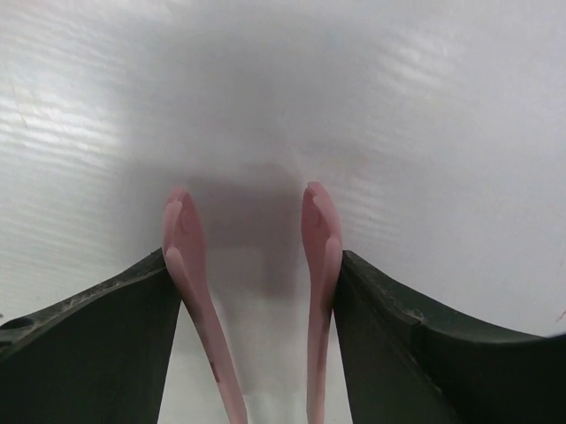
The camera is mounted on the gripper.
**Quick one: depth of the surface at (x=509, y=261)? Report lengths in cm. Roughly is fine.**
approx. 19 centimeters

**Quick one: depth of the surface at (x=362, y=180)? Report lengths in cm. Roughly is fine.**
approx. 15 centimeters

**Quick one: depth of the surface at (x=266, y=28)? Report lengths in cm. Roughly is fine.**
approx. 12 centimeters

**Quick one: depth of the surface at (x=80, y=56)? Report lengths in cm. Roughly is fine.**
approx. 12 centimeters

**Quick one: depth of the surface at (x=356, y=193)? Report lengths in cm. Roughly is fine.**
approx. 16 centimeters

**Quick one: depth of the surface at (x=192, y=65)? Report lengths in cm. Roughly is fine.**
approx. 12 centimeters

